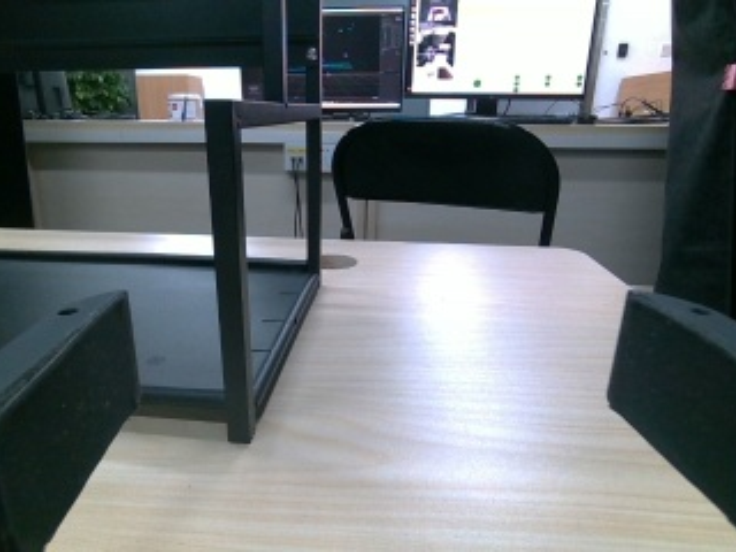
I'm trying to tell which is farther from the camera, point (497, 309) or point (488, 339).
point (497, 309)
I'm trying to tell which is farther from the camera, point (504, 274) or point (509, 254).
point (509, 254)
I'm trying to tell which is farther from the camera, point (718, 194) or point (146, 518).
point (718, 194)
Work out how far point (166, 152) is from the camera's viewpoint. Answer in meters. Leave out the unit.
1.643
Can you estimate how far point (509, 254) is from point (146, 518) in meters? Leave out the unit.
0.471
